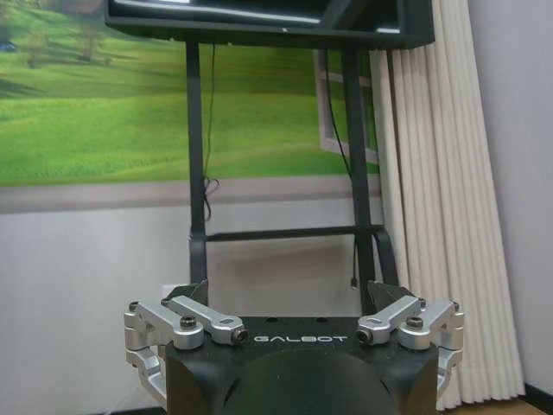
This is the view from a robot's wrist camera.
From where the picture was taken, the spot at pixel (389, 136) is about 110.1 cm away.
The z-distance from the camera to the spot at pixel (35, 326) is 102.7 cm.
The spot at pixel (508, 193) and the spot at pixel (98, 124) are 135.6 cm apart.
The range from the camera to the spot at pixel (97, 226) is 107.3 cm.
